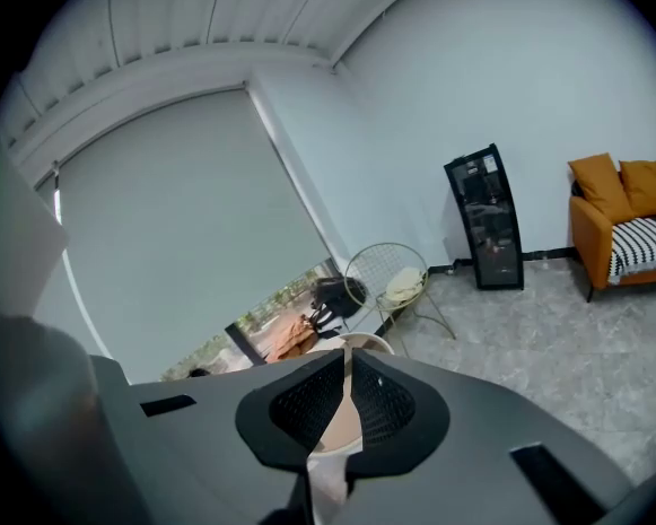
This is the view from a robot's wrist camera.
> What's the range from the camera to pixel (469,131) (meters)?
~0.881 meters
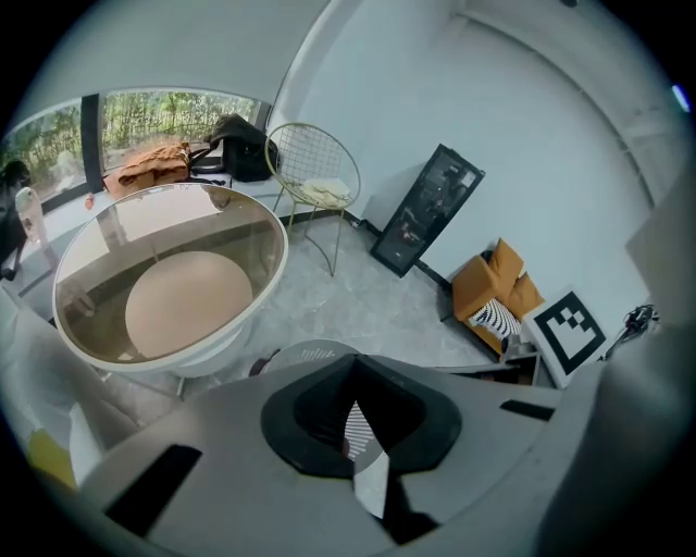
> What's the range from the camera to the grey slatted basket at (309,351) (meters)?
~0.419 meters
